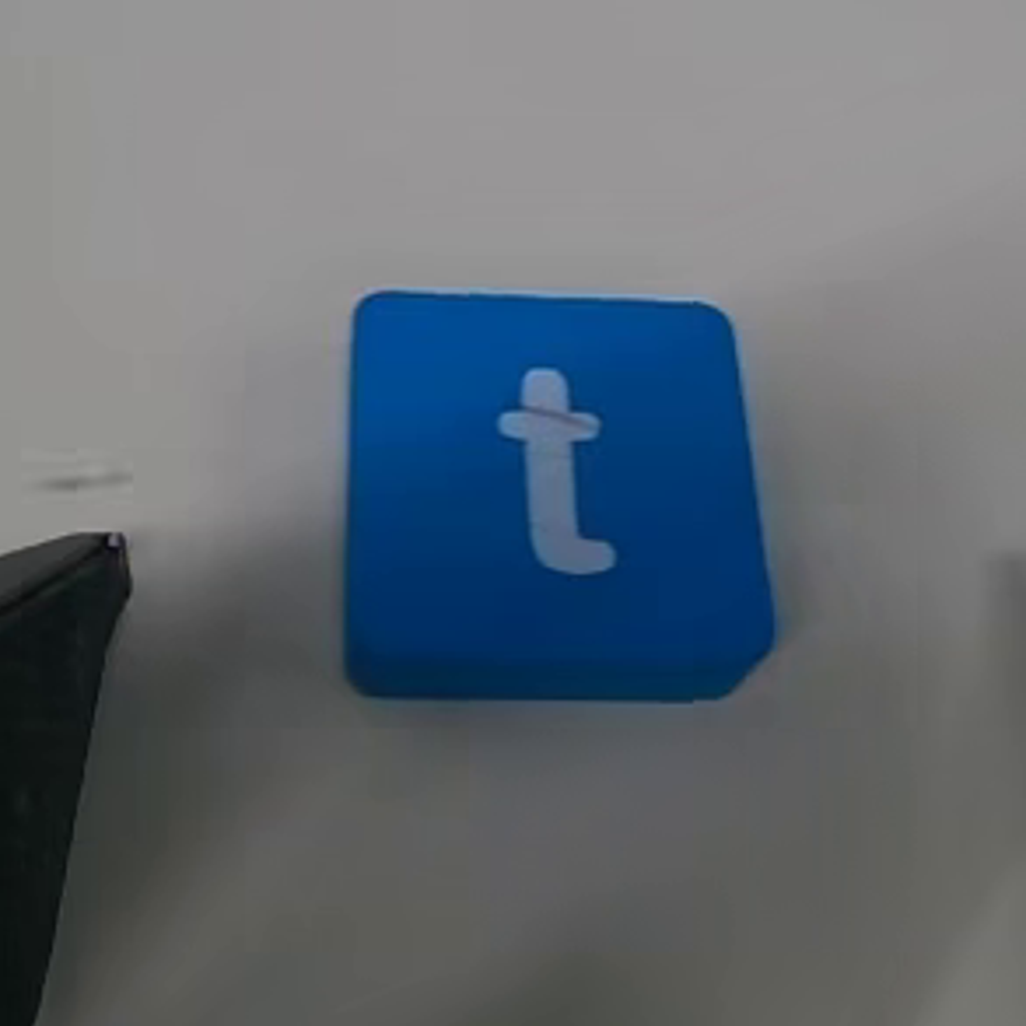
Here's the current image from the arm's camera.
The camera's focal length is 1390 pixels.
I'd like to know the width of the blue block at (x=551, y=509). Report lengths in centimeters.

Around 3.2 cm across.

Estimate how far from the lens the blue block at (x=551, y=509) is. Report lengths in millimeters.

The depth is 107 mm.

